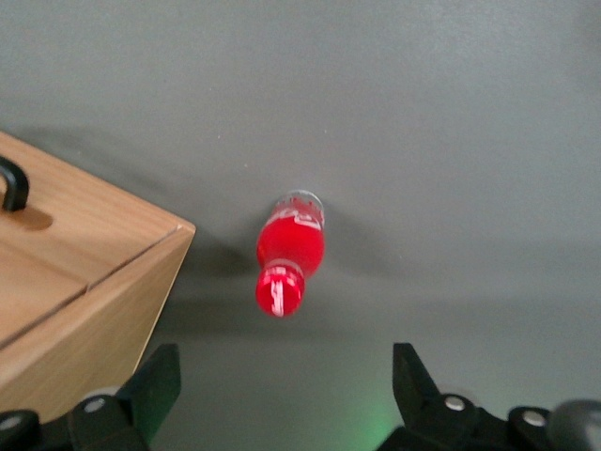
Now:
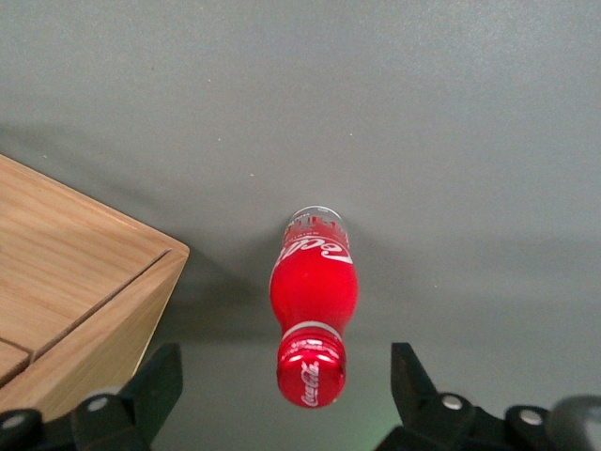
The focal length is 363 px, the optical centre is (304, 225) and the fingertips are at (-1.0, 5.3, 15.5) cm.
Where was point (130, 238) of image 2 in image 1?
[148, 216]
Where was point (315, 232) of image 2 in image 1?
[294, 207]
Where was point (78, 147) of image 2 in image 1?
[105, 144]
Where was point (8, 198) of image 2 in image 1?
[55, 185]
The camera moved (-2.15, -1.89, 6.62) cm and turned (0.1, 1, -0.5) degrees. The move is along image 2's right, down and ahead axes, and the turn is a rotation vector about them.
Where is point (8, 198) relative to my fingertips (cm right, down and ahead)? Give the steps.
Same point in image 1: (55, 185)
Lens distortion: small
Corrected for the turn = (55, 185) rotated by (-0.1, -1, 0.5) degrees = (46, 183)
Disparity in x = 46 - 8 = 38 px
Pixels from centre = 46 - 304 = -258 px
Depth = (focal length · move right - pixels from centre · move ahead) / disparity = (363 · (-2.15) - (-258) · 6.62) / 38 = (-780.45 - (-1707.96)) / 38 = 927.51 / 38 = 24.4 cm
Right of the camera ≈ -20.1 cm
Down from the camera ≈ -1.9 cm
From the fingertips = (right, down, depth) - fingertips = (-20.1, -1.9, 24.4) - (-1.0, 5.3, 15.5) = (-19.1, -7.2, 8.9) cm
Between the fingers? no
